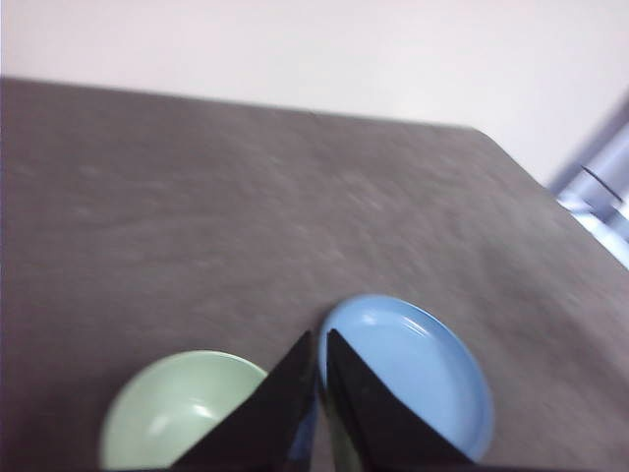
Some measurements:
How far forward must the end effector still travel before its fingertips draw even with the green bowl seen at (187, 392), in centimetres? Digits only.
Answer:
20.6
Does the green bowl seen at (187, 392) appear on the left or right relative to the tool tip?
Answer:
left
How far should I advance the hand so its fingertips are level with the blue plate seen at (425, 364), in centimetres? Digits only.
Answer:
32.9
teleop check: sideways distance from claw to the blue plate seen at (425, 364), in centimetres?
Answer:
11.8 right
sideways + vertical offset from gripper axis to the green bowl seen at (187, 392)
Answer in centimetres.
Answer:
11.6 left / 18.7 down
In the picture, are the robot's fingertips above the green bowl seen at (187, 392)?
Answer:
yes
